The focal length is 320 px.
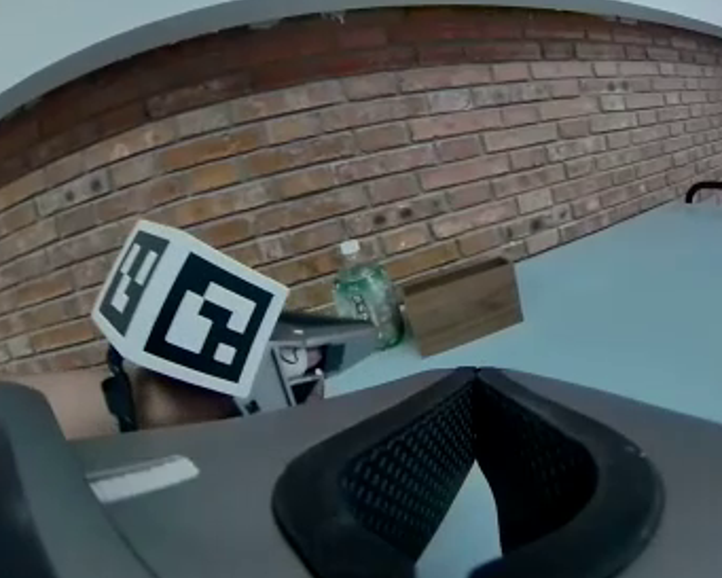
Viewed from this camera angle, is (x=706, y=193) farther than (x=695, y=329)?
Yes

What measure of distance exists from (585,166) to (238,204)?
86.9 centimetres

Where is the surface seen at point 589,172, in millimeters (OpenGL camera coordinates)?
(616, 308, -675)

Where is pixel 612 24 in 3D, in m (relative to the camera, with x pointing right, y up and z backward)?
(0.702, 0.788, -0.528)

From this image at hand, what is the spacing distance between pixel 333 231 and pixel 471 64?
19.57 inches

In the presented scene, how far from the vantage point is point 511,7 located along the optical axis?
1.737 ft

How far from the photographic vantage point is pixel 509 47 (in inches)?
22.28

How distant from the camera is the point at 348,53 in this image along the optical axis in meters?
0.57

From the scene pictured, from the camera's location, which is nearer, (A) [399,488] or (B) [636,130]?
(A) [399,488]

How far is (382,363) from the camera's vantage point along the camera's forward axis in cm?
55.0

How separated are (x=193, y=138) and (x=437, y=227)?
0.55 meters

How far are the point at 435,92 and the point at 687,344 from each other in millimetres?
679

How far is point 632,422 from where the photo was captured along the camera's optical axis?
6.2 centimetres

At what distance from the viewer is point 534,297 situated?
1.834 feet

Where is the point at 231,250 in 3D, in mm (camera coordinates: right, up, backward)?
(-268, 70, -683)

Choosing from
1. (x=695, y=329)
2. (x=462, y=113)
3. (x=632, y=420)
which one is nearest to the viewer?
(x=632, y=420)

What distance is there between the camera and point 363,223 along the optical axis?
2.246 feet

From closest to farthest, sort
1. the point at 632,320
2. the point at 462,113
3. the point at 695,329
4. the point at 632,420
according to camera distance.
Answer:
the point at 632,420, the point at 695,329, the point at 632,320, the point at 462,113

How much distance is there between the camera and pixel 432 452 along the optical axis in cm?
9.2

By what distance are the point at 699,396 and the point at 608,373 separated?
0.12m

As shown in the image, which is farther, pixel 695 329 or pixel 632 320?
pixel 632 320

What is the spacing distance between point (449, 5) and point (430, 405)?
82.1 centimetres

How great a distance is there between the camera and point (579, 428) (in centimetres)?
6.5
